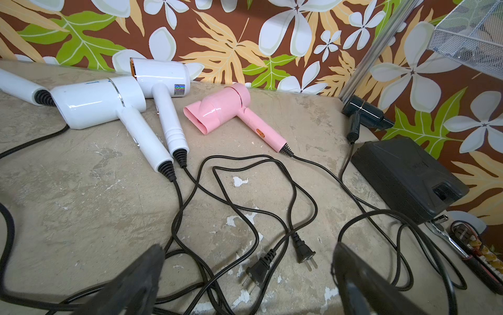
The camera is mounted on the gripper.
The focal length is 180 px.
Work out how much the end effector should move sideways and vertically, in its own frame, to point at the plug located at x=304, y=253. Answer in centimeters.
Shift 8.4cm to the right and 15.8cm down.
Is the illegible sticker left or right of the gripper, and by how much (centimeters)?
It's 16.1cm to the left.
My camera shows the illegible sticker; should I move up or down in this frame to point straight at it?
Up, in its own frame.
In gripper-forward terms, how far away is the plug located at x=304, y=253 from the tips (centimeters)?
11.4cm.
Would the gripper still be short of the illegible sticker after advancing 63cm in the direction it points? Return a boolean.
False
